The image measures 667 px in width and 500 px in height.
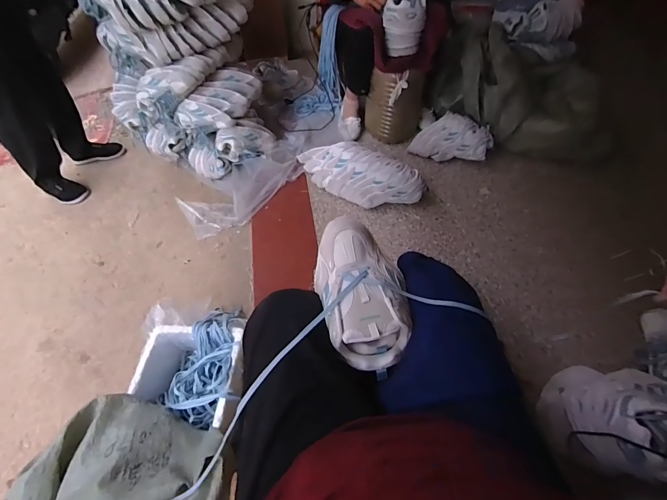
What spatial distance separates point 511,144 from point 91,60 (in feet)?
7.624

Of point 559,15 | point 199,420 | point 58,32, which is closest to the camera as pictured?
point 199,420

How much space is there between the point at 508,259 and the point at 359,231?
71.1 cm

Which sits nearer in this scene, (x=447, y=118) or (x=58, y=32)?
(x=447, y=118)

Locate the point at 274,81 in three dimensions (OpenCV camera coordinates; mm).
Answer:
(-265, -753, 1504)

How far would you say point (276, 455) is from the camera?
408mm

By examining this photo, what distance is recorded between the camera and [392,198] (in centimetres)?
109.8

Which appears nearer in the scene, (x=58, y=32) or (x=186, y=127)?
(x=186, y=127)

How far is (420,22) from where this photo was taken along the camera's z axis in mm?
1056

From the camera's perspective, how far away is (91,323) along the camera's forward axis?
1.065 m

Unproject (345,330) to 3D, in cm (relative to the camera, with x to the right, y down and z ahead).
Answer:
(1.7, 11.4, 48.4)

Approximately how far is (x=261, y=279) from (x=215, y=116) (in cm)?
60.2

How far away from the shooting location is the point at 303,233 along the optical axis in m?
1.118

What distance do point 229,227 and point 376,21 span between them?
81.7 centimetres

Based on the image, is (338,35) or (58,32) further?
(58,32)

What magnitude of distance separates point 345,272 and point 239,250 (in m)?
0.676

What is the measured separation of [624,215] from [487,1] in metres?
1.246

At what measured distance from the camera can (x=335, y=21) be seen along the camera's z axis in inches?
48.10

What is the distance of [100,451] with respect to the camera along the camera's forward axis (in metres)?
0.659

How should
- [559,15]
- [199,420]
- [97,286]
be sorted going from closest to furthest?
[199,420] < [97,286] < [559,15]

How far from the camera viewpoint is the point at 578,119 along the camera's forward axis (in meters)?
1.168

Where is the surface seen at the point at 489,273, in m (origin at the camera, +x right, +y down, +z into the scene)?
(0.467, 0.069, 1.025)

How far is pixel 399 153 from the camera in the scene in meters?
1.341
